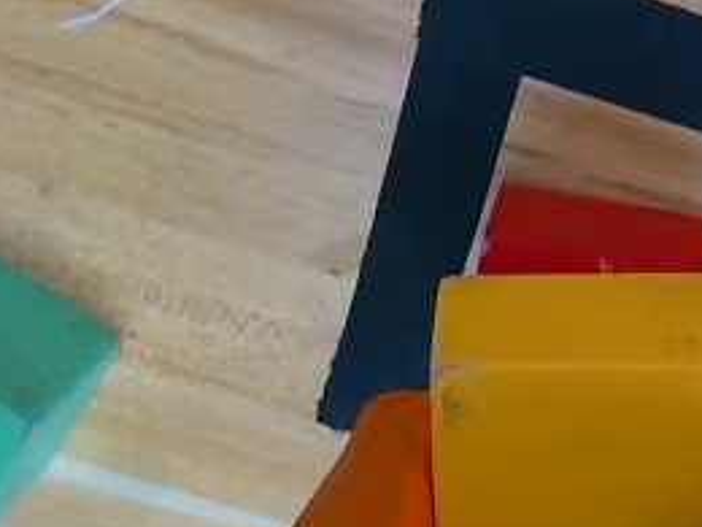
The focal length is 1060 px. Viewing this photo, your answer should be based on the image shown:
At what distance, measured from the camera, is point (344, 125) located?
0.208 m

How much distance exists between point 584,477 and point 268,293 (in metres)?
0.113

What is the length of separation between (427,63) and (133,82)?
56 mm

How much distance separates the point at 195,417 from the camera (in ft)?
0.770

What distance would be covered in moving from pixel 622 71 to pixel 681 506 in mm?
99

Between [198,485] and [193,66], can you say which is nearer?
[193,66]

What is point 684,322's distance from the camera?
127 millimetres

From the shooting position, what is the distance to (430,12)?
198 millimetres

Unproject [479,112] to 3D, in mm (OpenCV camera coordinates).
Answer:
(24, -28, 202)

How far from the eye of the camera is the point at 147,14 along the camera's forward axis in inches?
8.25

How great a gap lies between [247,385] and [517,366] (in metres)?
0.121

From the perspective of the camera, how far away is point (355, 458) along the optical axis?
127 millimetres

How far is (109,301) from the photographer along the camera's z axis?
0.230 m

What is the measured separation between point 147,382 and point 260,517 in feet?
0.127

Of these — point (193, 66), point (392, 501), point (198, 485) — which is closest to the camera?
point (392, 501)

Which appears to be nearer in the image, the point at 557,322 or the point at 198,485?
the point at 557,322

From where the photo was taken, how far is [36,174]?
0.224 metres

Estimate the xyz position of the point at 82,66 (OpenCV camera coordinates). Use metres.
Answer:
(-0.049, -0.036, 0.215)

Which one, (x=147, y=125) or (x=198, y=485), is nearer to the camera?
(x=147, y=125)

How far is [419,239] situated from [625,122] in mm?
46

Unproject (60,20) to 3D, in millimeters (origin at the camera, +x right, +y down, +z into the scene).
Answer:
(-52, -44, 213)

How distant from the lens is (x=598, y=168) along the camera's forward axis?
0.200 metres

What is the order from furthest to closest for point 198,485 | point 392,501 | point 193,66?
point 198,485, point 193,66, point 392,501
